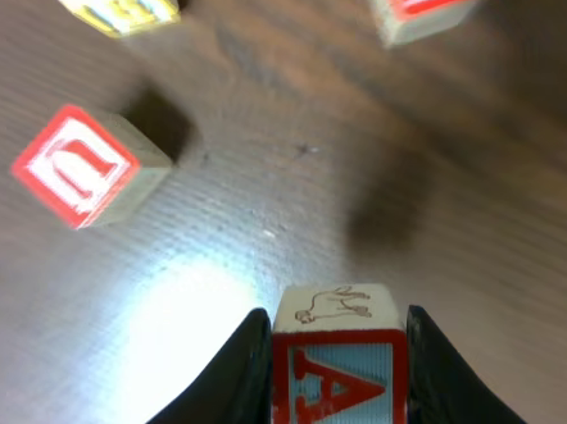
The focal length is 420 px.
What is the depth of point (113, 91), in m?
0.16
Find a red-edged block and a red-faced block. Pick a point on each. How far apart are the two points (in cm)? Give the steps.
Red-edged block: at (91, 167), depth ≈ 13.3 cm
Red-faced block: at (339, 332), depth ≈ 8.0 cm
Difference across the image ≈ 8.6 cm
Depth difference = 13.3 - 8.0 = 5.3 cm
Distance = sqrt(difference across the image^2 + depth difference^2) = sqrt(8.6^2 + 5.3^2) = 10.1 cm
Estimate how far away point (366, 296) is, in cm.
10.2
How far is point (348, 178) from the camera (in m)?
0.16
